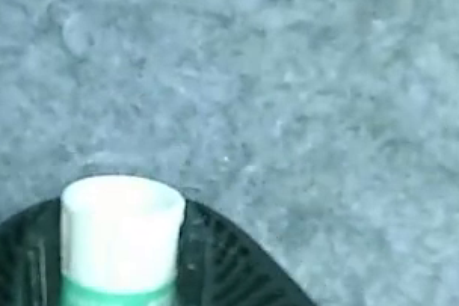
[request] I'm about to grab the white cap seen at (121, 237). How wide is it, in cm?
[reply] 1.9
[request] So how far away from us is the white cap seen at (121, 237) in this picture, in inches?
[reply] 4.2
